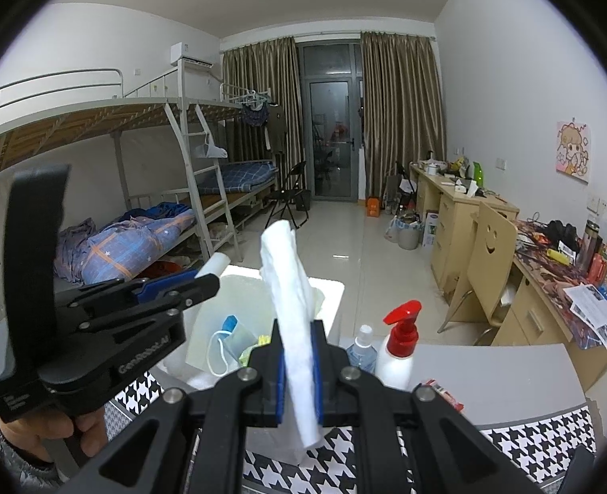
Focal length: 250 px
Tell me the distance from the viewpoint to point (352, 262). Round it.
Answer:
2.2 m.
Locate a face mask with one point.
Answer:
(221, 351)
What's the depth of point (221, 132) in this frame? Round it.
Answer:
3.5 m.
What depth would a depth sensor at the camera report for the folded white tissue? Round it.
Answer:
0.1 m.
